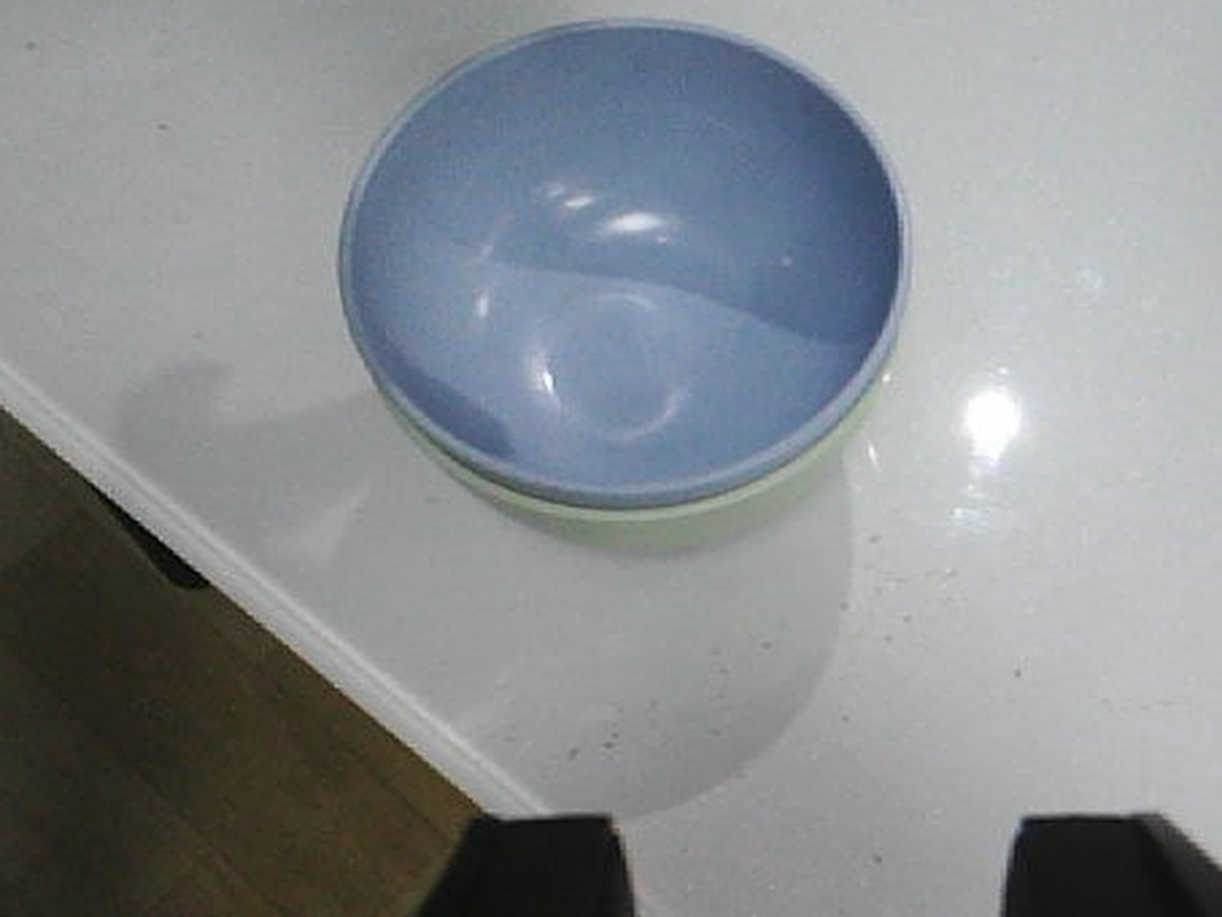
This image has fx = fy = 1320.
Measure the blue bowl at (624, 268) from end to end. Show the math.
Real span: about 13.2 cm
Edges: (341, 265), (905, 265)
Span in pixels = 905 - 341 = 564 px
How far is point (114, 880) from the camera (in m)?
1.076
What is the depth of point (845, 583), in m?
0.356
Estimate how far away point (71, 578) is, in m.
1.195
